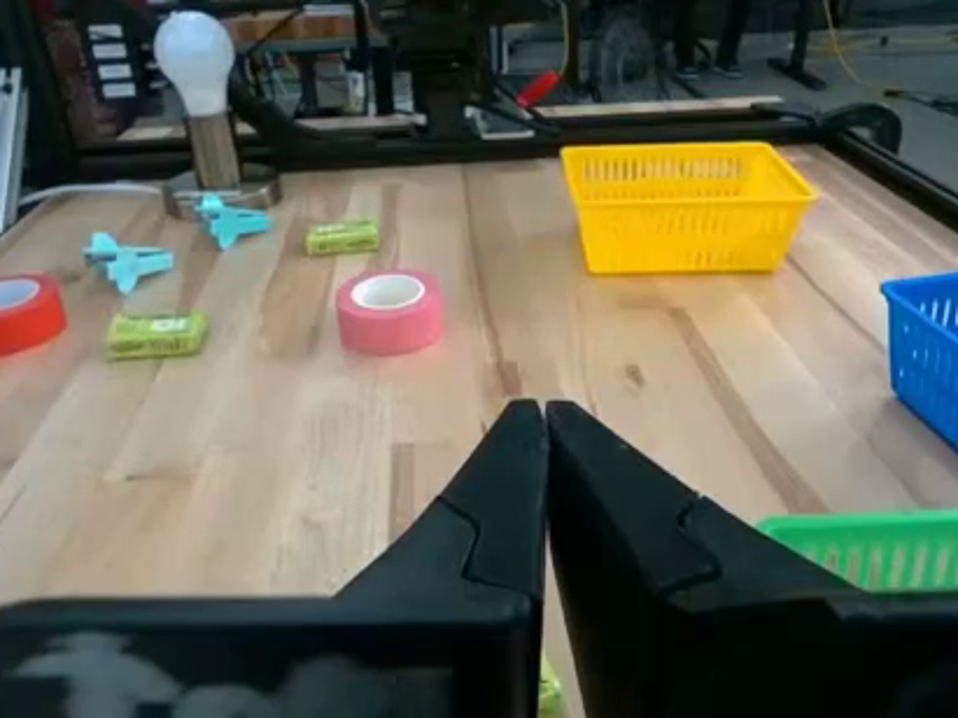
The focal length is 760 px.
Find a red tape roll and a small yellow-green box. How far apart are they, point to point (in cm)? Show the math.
Red tape roll: pixel (5, 315), depth ~ 43.4 cm
Small yellow-green box: pixel (141, 336), depth ~ 43.0 cm
Gap across the image ~ 8.1 cm
Depth gap = 43.4 - 43.0 = 0.4 cm
Distance = sqrt(gap across the image**2 + depth gap**2) = sqrt(8.1**2 + 0.4**2) = 8.1 cm
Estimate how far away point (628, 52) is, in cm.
352.2
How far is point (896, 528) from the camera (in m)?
0.228
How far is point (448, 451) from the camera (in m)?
0.354
